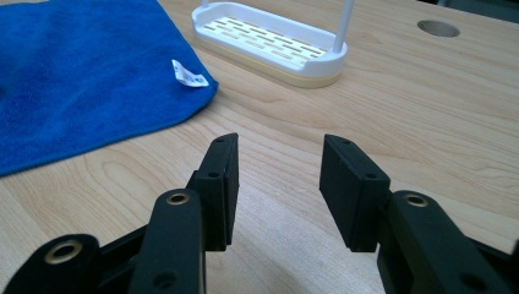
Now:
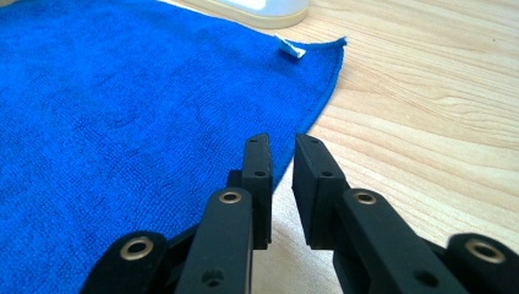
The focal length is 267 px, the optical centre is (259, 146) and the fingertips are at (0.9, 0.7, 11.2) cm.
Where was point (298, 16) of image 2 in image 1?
[333, 78]
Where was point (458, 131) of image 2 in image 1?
[505, 207]
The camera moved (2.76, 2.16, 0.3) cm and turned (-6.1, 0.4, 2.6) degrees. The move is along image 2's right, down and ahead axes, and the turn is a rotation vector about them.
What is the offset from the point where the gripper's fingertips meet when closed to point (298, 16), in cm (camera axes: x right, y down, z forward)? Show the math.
Match in image 1: (333, 78)
Lens distortion: small
Corrected for the turn = (333, 78) rotated by (6.1, -0.4, -2.6) degrees = (330, 44)
Parallax in x = 330 − 298 = 32 px
Pixels from centre = 330 − 259 = 71 px
Depth = (focal length × move right − pixels from centre × move ahead) ÷ parallax = (267 × 2.76 − 71 × 0.3) ÷ 32 = (736.92 − 21.3) ÷ 32 = 715.62 ÷ 32 = 22.4 cm
Right of the camera = (x − centre x) × depth ÷ focal length = (298 − 259) × 22.4 ÷ 267 = 3.3 cm
Down from the camera = (y − centre y) × depth ÷ focal length = (16 − 146) × 22.4 ÷ 267 = -10.9 cm
Offset = (right, down, depth) − fingertips = (3.3, -10.9, 22.4) − (0.9, 0.7, 11.2) = (2.4, -11.6, 11.2) cm
Between the fingers? no
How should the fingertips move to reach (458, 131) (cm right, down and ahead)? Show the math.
Match in image 1: (505, 207)
Lens distortion: small
Corrected for the turn = (505, 207) rotated by (6.1, -0.4, -2.6) degrees = (499, 167)
Parallax in x = 499 − 458 = 41 px
Pixels from centre = 499 − 259 = 240 px
Depth = (focal length × move right − pixels from centre × move ahead) ÷ parallax = (267 × 2.76 − 240 × 0.3) ÷ 41 = (736.92 − 72) ÷ 41 = 664.92 ÷ 41 = 16.2 cm
Right of the camera = (x − centre x) × depth ÷ focal length = (458 − 259) × 16.2 ÷ 267 = 12.1 cm
Down from the camera = (y − centre y) × depth ÷ focal length = (131 − 146) × 16.2 ÷ 267 = -0.9 cm
Offset = (right, down, depth) − fingertips = (12.1, -0.9, 16.2) − (0.9, 0.7, 11.2) = (11.2, -1.6, 5.0) cm
Between the fingers? no
